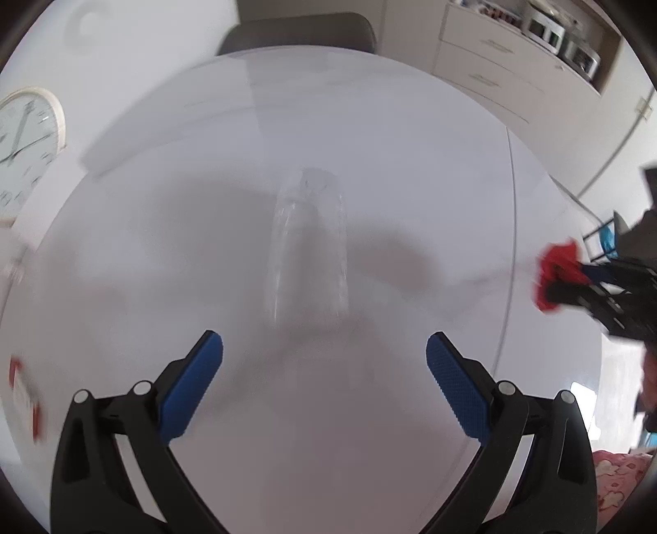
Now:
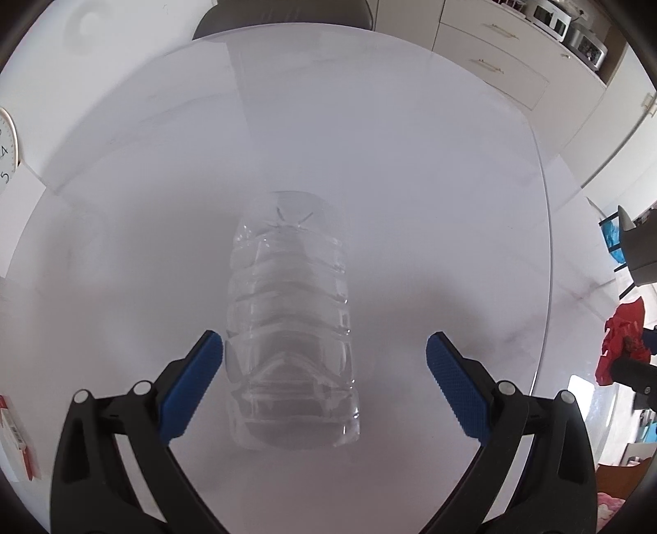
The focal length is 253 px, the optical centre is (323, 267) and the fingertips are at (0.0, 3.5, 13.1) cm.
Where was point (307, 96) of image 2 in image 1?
[318, 110]
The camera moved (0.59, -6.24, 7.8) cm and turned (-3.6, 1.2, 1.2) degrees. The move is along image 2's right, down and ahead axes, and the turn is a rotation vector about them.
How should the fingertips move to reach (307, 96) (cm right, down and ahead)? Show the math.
In image 1: (318, 110)
Lens distortion: too large to triangulate
Depth by eye ≈ 23.6 cm
Right of the camera ≈ -1.8 cm
Down from the camera ≈ -19.1 cm
Offset = (right, down, depth) − fingertips = (-1.8, -19.1, 23.6) − (0.0, 3.5, 13.1) = (-1.8, -22.6, 10.5) cm
Between the fingers? no
